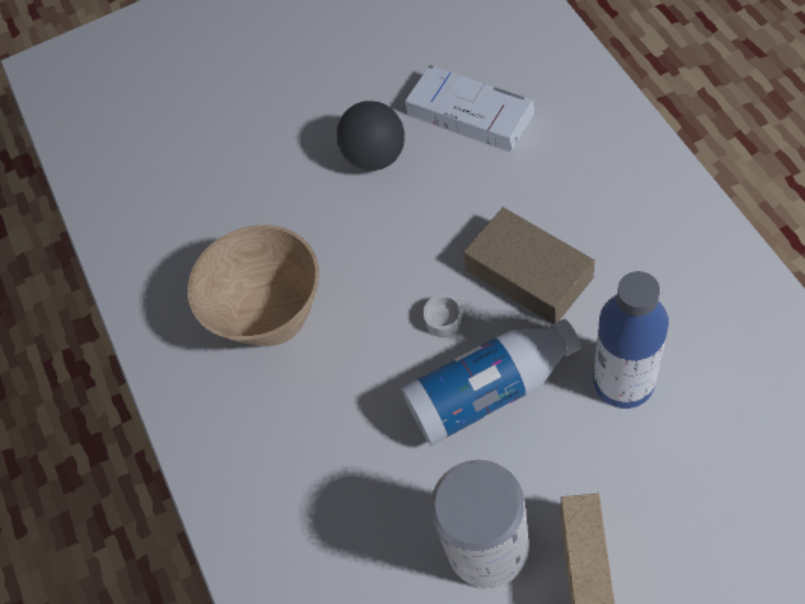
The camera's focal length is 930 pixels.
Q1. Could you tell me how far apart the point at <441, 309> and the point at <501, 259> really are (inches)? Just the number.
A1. 3

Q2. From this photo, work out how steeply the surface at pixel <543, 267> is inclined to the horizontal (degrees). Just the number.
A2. 0

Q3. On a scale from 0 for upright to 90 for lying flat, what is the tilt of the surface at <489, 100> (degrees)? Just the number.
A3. 90

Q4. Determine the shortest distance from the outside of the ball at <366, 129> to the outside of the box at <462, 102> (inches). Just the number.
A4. 1

